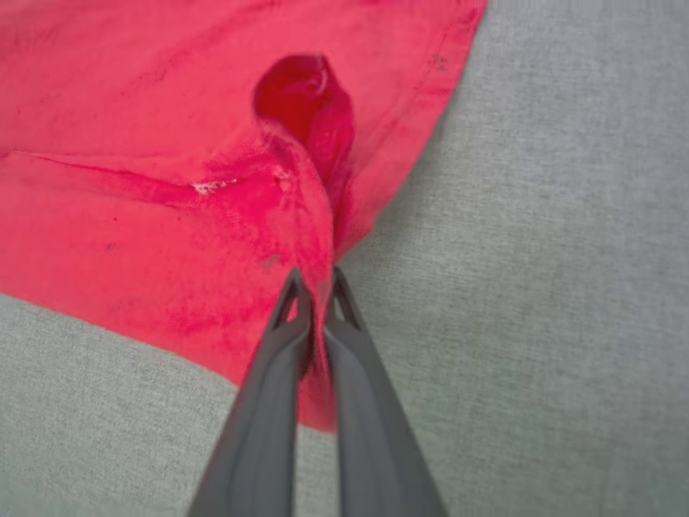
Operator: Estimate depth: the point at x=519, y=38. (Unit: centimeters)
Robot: 17.2
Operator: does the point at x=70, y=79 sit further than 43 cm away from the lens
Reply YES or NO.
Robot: NO
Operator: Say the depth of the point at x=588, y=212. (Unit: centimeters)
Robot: 14.9
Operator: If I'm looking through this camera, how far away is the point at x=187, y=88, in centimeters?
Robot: 18.1
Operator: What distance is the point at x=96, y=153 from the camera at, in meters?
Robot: 0.179
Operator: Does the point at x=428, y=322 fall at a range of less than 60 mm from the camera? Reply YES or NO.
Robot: NO
